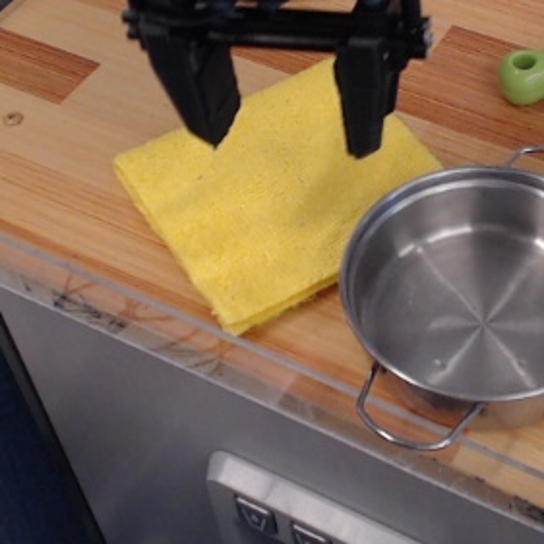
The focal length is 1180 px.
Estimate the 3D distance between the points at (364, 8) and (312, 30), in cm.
1.9
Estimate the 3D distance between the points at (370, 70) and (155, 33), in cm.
7.0
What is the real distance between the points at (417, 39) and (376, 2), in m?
0.02
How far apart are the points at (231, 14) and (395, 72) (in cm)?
5.7
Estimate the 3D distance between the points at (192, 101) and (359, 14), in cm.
6.9
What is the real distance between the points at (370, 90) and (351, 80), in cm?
0.7
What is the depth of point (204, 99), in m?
0.39
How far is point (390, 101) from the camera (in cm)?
39.8
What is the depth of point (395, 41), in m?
0.36
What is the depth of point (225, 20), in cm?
37.2
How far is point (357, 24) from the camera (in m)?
0.36
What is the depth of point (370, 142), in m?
0.38
